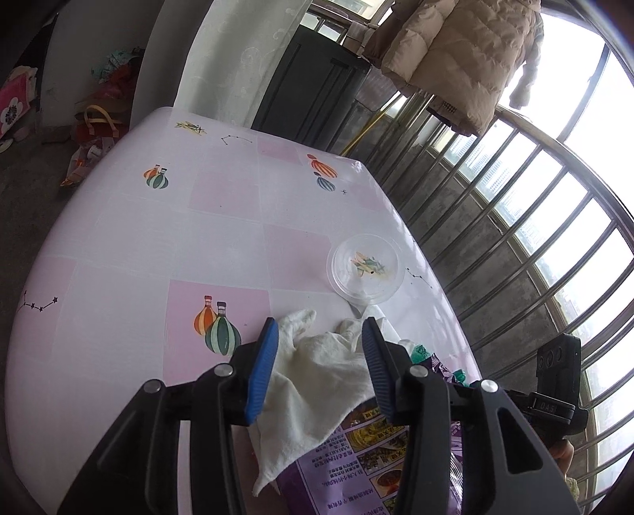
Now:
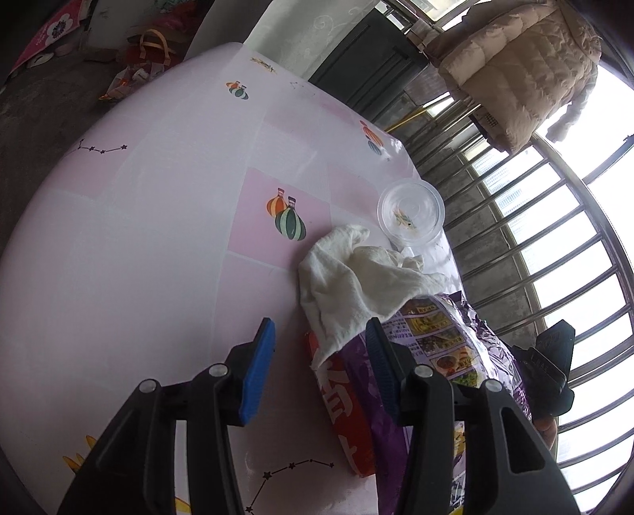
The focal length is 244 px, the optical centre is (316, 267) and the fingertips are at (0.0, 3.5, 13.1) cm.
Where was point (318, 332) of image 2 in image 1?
[258, 457]
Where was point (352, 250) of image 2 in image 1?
[294, 346]
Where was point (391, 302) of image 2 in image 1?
[331, 416]
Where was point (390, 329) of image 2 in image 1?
[326, 451]
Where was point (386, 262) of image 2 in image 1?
[333, 354]
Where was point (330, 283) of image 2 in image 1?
[269, 398]
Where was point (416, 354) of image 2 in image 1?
[355, 474]
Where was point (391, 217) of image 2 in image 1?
[350, 268]
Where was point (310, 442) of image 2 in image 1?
out of view
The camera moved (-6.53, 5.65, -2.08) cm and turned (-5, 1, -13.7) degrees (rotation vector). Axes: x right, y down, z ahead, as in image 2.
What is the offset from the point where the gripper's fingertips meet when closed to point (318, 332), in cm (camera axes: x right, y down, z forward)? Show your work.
In image 1: (258, 457)
Lens distortion: too large to triangulate
Depth by eye ≈ 14.4 cm
Right of the camera = (x - centre x) * depth / focal length = (318 - 316) * 14.4 / 244 = 0.1 cm
Down from the camera = (y - centre y) * depth / focal length = (332 - 267) * 14.4 / 244 = 3.8 cm
From the fingertips = (right, down, depth) - fingertips = (0.1, 3.8, 14.4) - (0.0, 3.5, 13.1) = (0.1, 0.3, 1.3) cm
Between the fingers? maybe
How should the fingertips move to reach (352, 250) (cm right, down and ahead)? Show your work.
In image 1: (294, 346)
Lens distortion: small
Corrected for the turn = (294, 346) rotated by (5, -1, 13.7) degrees = (275, 316)
Disparity in x = 275 - 352 = -77 px
Pixels from centre = 275 - 316 = -41 px
Depth = (focal length * move right - pixels from centre * move ahead) / disparity = (244 * (-6.53) - (-41) * (-2.08)) / (-77) = (-1593.32 - 85.28) / (-77) = -1678.6 / (-77) = 21.8 cm
Right of the camera = (x - centre x) * depth / focal length = (352 - 316) * 21.8 / 244 = 3.2 cm
Down from the camera = (y - centre y) * depth / focal length = (250 - 267) * 21.8 / 244 = -1.5 cm
From the fingertips = (right, down, depth) - fingertips = (3.2, -1.5, 21.8) - (0.0, 3.5, 13.1) = (3.2, -5.0, 8.7) cm
Between the fingers? no
